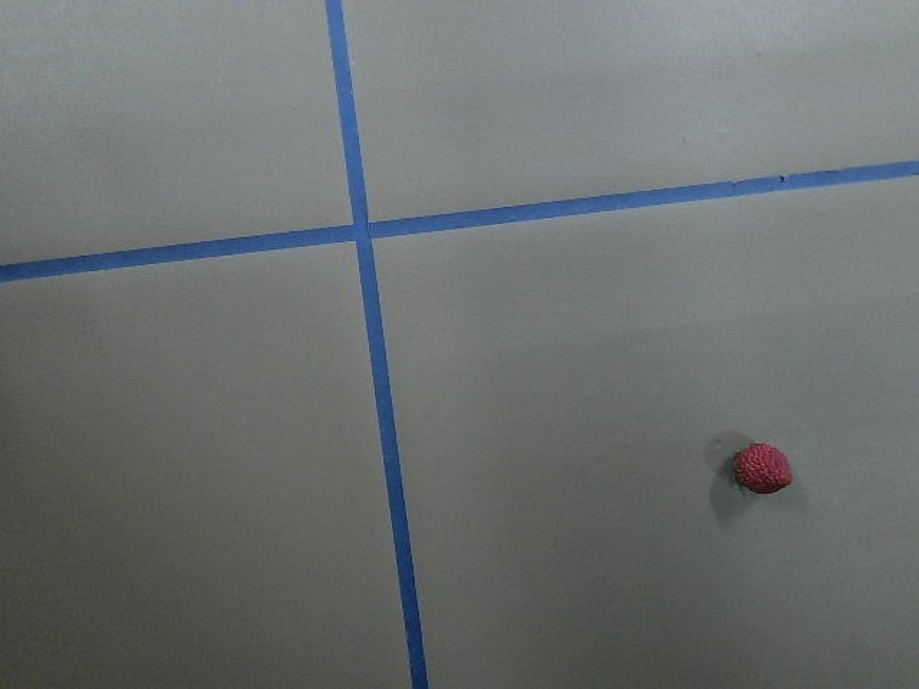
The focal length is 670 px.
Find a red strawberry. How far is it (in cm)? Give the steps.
Pixel: (761, 467)
Edges: (763, 444), (763, 493)
Size in the image = 493 − 444 = 49 px
Actual size ≈ 2.9 cm
Depth = focal length × actual size ÷ size in the image = 670 × 2.9 ÷ 49 = 39.7 cm
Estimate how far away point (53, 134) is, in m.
0.401
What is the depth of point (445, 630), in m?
0.419
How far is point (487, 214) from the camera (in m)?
0.413
